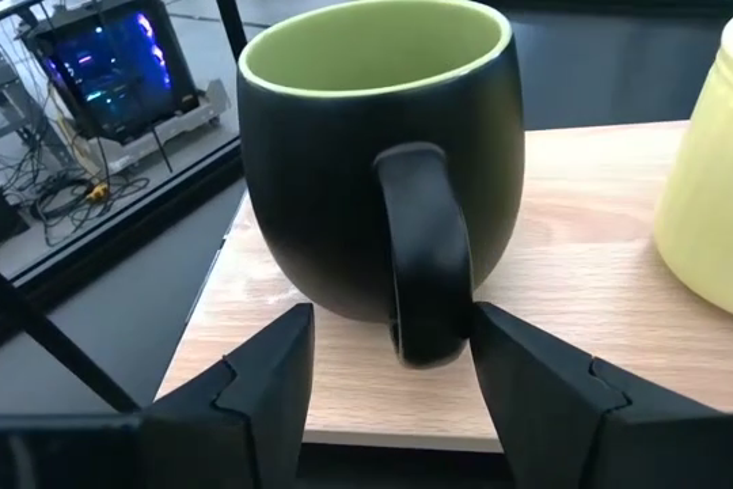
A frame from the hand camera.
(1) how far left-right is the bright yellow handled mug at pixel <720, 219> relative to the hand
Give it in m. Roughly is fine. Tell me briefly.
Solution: 0.12 metres to the right, more or less.
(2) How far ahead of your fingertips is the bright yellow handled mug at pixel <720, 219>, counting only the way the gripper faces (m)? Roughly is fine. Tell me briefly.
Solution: Still 0.05 metres.
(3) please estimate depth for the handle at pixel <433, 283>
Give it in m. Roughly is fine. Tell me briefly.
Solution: 0.10 metres from the camera.
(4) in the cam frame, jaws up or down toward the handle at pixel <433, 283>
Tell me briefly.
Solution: Nudge it up.
